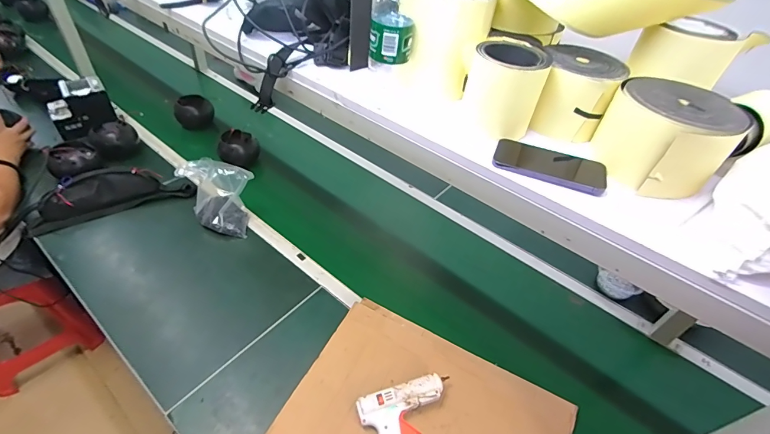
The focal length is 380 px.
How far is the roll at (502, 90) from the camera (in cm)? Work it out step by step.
Edge pixels: (518, 42), (488, 136)
Actual size ≈ 14.6 cm
Size in pixels = √((518 − 488)² + (136 − 42)²) = 99 px
Distance from the camera = focal length × actual size / size in pixels = 380 × 14.6 / 99 = 56.0 cm
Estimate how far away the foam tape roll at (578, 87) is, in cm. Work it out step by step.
Edge pixels: (588, 47), (570, 142)
Actual size ≈ 14.8 cm
Size in pixels = √((588 − 570)² + (142 − 47)²) = 97 px
Distance from the camera = focal length × actual size / size in pixels = 380 × 14.8 / 97 = 58.0 cm
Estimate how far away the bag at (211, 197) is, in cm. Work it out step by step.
Edge pixels: (214, 159), (214, 231)
Actual size ≈ 19.3 cm
Size in pixels = 231 − 159 = 72 px
Distance from the camera = focal length × actual size / size in pixels = 380 × 19.3 / 72 = 101.9 cm
